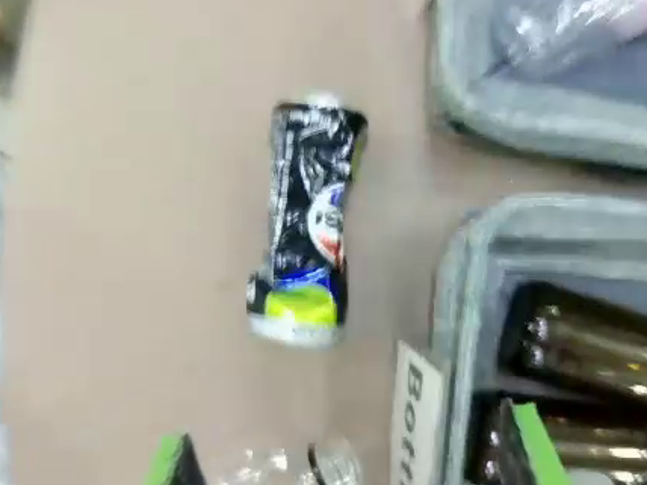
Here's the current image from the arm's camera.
1. Would you say point (179, 419) sits under 10 centimeters away from the camera? Format: JSON
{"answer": false}
2. From the camera, how far is point (402, 239)? Report lengths in centimetres. Roughly is fine. Format: JSON
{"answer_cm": 33}
3. Which lies at a shorter distance from the camera: point (280, 198) or point (266, 14)? Format: JSON
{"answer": "point (280, 198)"}
